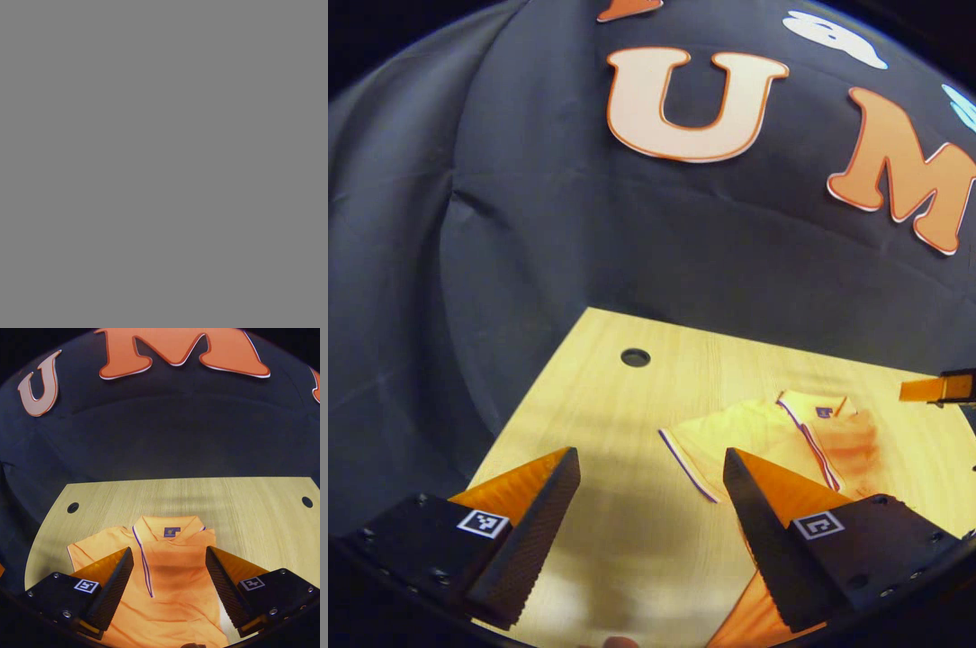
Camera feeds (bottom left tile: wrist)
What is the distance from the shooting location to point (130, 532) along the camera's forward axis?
33.9 centimetres

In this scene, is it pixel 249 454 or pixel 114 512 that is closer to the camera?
pixel 249 454

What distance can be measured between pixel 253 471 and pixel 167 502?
30.4 centimetres

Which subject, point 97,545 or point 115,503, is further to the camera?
point 115,503

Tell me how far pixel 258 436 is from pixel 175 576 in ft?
1.37

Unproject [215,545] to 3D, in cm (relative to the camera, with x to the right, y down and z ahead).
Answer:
(12.0, 14.1, 27.0)

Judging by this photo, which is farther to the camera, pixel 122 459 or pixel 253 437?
pixel 122 459

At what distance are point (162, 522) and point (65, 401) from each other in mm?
457

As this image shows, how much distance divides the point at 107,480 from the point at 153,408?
1.138 feet

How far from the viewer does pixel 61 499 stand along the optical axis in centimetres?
48.5

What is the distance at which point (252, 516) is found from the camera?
321 mm

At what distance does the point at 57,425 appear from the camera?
314 millimetres

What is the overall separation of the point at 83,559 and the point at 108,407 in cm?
42.4

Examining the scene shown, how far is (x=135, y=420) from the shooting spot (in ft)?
1.00

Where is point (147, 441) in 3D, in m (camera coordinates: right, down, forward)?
(-0.035, -0.137, 0.358)

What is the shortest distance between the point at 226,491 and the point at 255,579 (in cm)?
38.4

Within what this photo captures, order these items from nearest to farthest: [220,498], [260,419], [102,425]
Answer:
[260,419]
[102,425]
[220,498]

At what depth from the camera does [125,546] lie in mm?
309

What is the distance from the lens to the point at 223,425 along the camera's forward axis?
0.929 feet

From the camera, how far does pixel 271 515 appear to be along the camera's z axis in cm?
30.6

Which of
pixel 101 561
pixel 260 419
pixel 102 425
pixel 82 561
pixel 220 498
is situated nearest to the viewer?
pixel 101 561

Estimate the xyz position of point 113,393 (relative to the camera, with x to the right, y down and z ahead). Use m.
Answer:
(-0.106, -0.240, 0.239)

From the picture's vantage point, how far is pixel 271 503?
33.6 cm
